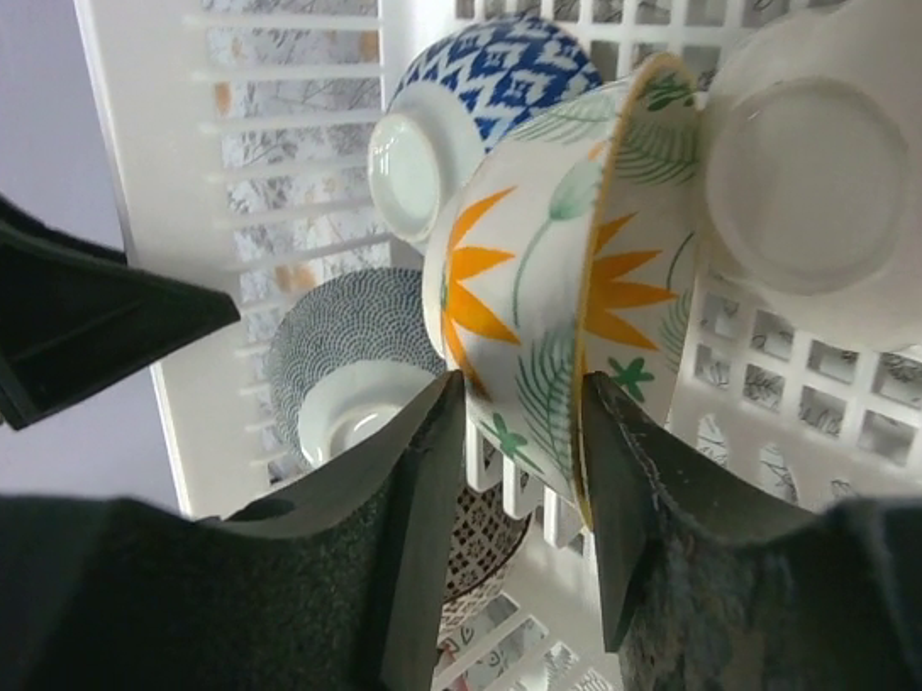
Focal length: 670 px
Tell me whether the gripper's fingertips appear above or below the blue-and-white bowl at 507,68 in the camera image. below
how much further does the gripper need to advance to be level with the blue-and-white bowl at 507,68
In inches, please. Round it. 5 in
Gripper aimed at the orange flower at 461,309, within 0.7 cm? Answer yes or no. no
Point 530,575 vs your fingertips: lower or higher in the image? lower
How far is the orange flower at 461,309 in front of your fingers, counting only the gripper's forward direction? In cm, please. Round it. 1 cm
